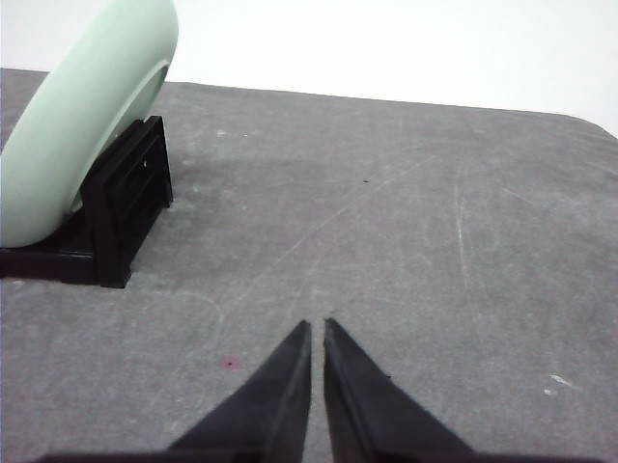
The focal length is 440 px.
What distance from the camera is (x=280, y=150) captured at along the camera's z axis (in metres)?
0.497

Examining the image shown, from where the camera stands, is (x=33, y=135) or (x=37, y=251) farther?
(x=37, y=251)

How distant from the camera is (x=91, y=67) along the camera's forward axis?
208 millimetres

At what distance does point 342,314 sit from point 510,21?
0.553 metres

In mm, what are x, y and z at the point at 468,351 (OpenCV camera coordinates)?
(93, 75, 270)

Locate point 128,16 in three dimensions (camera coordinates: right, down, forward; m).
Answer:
(-0.095, -0.108, 0.221)

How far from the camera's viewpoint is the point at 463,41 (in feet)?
2.102

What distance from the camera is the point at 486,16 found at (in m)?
0.622

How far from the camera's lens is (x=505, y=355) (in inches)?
10.62

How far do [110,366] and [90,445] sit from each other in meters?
0.046

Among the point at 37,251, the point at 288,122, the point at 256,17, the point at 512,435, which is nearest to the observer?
the point at 512,435

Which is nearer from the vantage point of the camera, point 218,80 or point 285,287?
point 285,287

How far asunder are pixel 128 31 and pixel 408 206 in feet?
0.905

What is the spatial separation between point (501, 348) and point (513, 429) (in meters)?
0.057

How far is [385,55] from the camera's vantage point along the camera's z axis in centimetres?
65.2

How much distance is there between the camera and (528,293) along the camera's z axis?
32.1 centimetres

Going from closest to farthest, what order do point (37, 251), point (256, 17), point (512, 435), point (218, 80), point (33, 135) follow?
point (33, 135) < point (512, 435) < point (37, 251) < point (256, 17) < point (218, 80)

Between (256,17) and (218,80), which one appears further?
(218,80)

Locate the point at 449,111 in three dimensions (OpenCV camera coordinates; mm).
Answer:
(202, -182, 670)

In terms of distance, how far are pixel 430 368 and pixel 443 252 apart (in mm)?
124

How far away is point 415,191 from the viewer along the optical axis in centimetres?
44.1

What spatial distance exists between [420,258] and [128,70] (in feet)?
0.788

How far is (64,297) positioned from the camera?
0.281 meters
